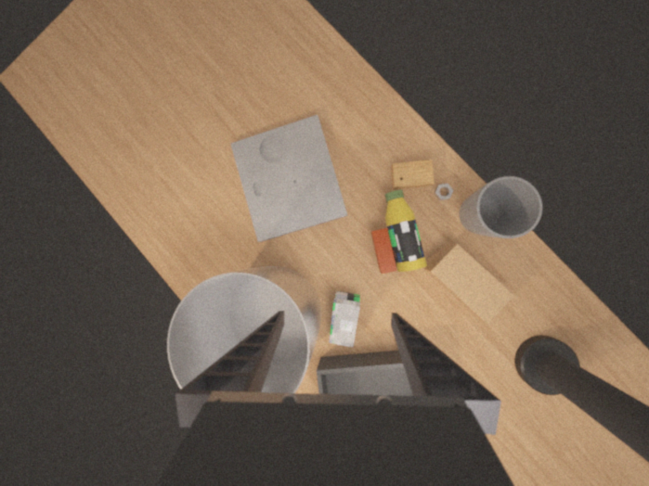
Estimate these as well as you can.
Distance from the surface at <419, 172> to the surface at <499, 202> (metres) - 0.142 m
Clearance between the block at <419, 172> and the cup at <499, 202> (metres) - 0.058 m
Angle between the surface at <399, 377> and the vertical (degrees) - 90 degrees
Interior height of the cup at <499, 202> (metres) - 0.086 m
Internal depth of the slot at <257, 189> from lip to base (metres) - 0.005 m
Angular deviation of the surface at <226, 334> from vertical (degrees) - 4 degrees
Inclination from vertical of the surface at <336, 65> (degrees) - 90 degrees
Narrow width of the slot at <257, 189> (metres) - 0.013 m
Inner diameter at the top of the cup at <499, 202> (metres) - 0.079 m
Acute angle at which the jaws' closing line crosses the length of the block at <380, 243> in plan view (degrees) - 77 degrees
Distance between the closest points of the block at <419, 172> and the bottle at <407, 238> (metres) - 0.007 m
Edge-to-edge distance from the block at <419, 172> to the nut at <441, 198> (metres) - 0.009 m
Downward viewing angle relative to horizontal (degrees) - 83 degrees
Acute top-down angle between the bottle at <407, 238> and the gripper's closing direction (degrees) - 76 degrees
